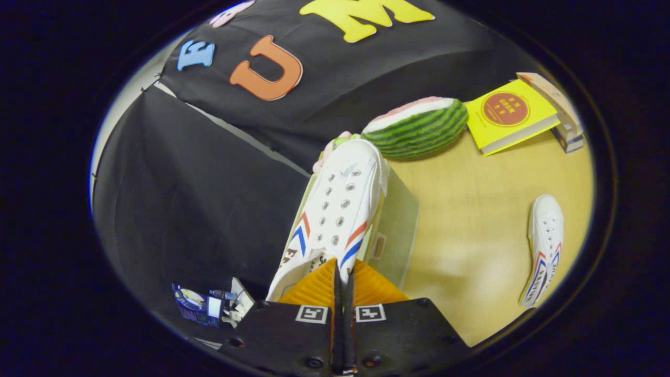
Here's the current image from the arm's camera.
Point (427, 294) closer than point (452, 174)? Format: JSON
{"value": true}
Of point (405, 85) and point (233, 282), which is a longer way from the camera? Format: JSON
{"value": "point (233, 282)"}
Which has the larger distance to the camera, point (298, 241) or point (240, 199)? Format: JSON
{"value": "point (240, 199)"}
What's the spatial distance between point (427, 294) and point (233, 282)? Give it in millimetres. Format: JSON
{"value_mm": 835}
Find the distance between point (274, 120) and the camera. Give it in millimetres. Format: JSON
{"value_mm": 704}
